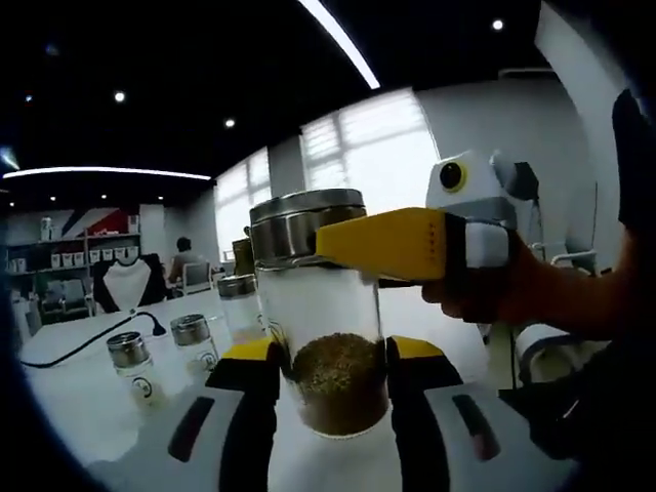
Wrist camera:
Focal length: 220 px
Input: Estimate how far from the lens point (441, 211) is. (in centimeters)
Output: 7.1 cm.
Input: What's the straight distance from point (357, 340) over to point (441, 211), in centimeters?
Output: 6.0 cm.
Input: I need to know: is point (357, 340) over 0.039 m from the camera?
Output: Yes.
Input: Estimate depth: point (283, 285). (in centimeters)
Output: 8.1 cm.
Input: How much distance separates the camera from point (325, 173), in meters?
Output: 2.712 m.
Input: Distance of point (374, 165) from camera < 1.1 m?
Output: No.
